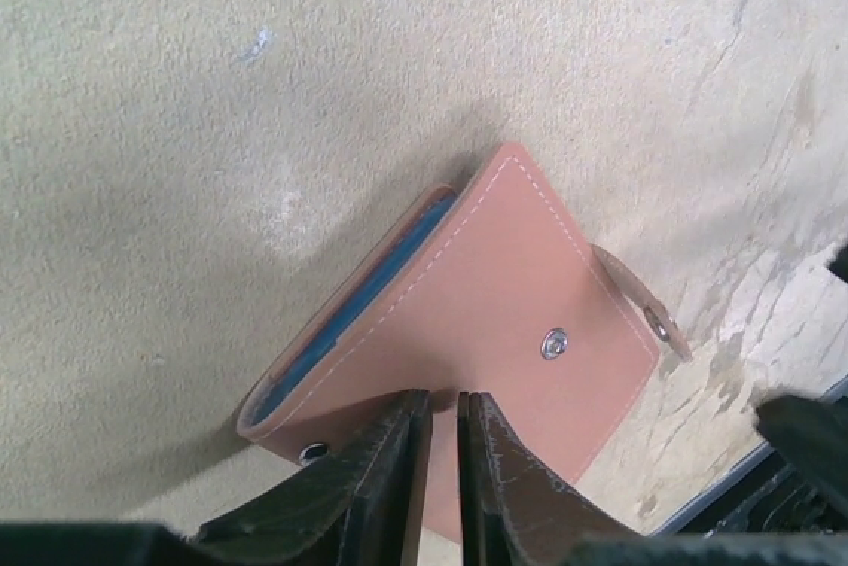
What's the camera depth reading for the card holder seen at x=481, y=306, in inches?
~5.8 inches
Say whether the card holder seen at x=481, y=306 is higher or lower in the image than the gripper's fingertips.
higher
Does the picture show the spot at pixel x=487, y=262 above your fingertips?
yes
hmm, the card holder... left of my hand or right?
right
